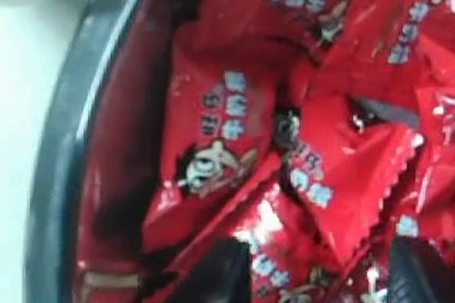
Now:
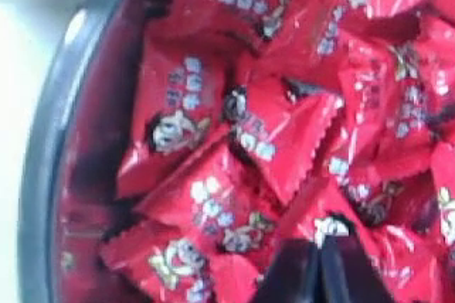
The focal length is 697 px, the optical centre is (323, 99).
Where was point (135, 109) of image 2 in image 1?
[164, 140]
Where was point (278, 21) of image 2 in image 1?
[339, 22]
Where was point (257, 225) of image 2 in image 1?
[319, 282]
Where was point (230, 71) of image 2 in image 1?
[282, 86]
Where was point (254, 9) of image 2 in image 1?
[308, 6]
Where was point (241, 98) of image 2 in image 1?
[295, 121]
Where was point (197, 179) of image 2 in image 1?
[242, 226]
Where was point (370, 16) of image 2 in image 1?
out of view
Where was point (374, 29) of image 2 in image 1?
out of view
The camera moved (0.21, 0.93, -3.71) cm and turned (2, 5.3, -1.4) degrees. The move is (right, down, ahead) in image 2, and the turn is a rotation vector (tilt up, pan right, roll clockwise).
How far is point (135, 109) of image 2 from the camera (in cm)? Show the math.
Same point in image 1: (164, 140)
Lens distortion: small
Without the rotation = (164, 140) rotated by (-2, -5.3, 1.4) degrees = (93, 161)
Disparity in y = 161 - 109 = 52 px
Pixels from centre = 161 - 99 = 62 px
Depth = (focal length * move down - pixels from centre * move ahead) / disparity = (697 * 0.93 - 62 * (-3.71)) / 52 = (648.21 - (-230.02)) / 52 = 878.23 / 52 = 16.9 cm
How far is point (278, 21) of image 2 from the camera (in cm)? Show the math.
Same point in image 1: (339, 22)
Lens distortion: small
Without the rotation = (339, 22) rotated by (-2, -5.3, 1.4) degrees = (276, 46)
Disparity in y = 46 - 21 = 25 px
Pixels from centre = 46 - 99 = -53 px
Depth = (focal length * move down - pixels from centre * move ahead) / disparity = (697 * 0.93 - (-53) * (-3.71)) / 25 = (648.21 - 196.63) / 25 = 451.58 / 25 = 18.1 cm
